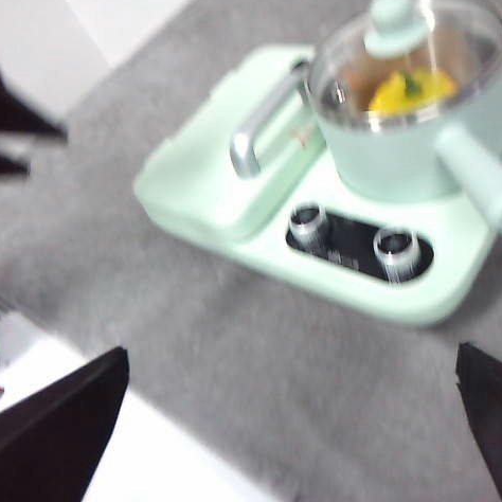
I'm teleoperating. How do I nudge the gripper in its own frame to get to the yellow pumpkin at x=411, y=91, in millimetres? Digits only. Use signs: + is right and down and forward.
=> 96, -49, 303
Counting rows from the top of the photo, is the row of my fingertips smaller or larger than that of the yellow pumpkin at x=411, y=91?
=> Larger
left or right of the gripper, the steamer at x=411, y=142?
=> right
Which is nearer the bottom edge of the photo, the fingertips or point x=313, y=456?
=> Point x=313, y=456
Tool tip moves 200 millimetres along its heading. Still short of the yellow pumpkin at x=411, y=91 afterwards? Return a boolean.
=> True
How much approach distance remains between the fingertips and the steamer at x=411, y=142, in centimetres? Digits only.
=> 24.5
